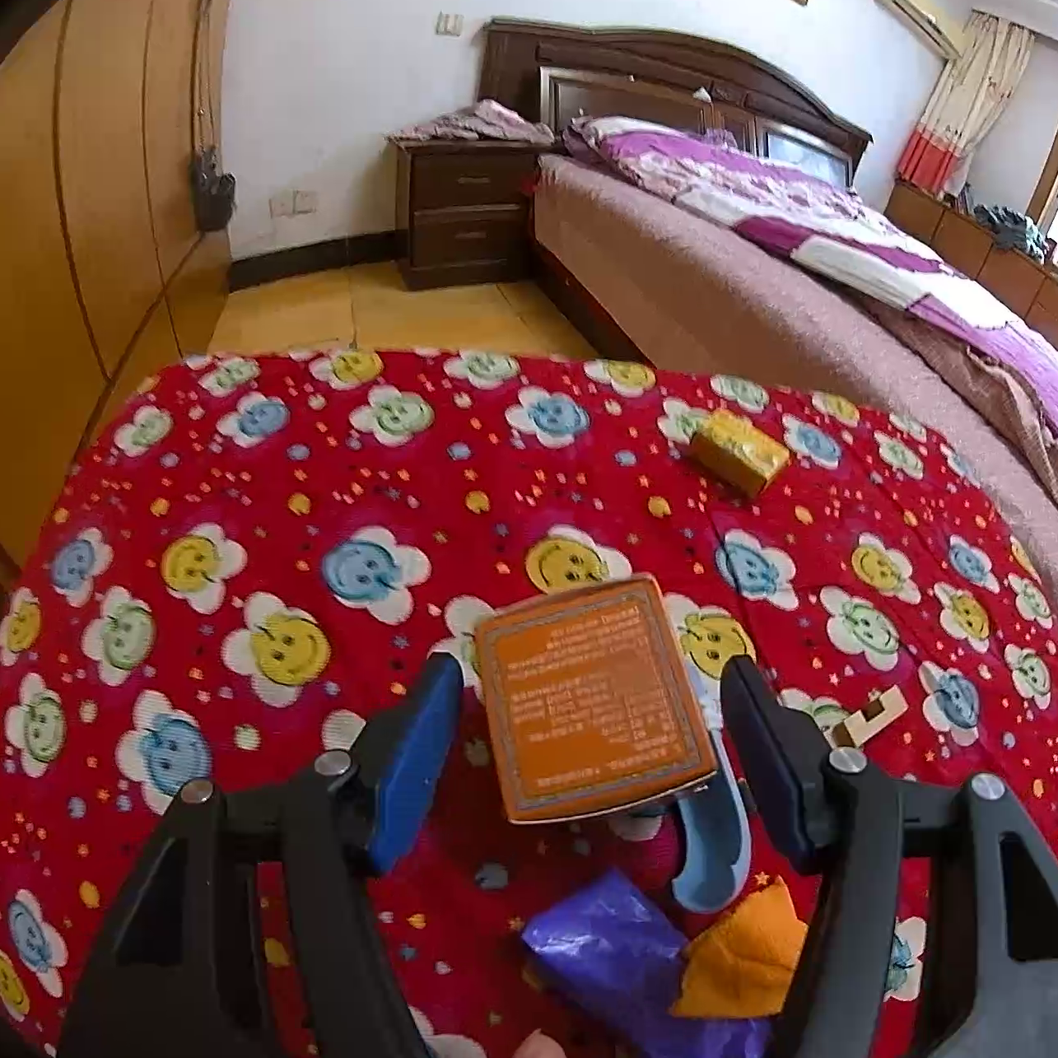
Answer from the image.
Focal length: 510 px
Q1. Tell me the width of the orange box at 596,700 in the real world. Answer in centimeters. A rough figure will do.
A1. Around 4 centimeters, I'd say.

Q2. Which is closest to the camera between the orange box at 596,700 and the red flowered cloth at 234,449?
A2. the orange box

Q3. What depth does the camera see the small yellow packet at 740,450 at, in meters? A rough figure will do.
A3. 0.22 meters.

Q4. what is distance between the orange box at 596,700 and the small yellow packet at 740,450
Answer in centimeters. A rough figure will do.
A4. Looks like 15 centimeters.

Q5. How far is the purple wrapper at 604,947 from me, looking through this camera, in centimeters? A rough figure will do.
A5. I'd estimate 9 centimeters.

